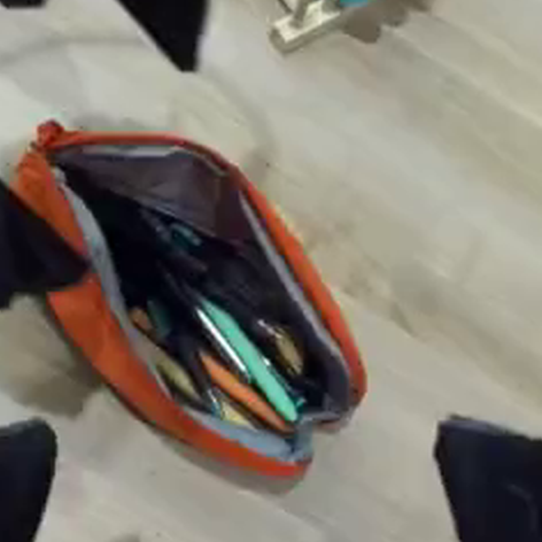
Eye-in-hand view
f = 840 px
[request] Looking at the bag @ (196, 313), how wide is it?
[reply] 127 millimeters.
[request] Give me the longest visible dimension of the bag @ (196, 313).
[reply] 213 millimeters.
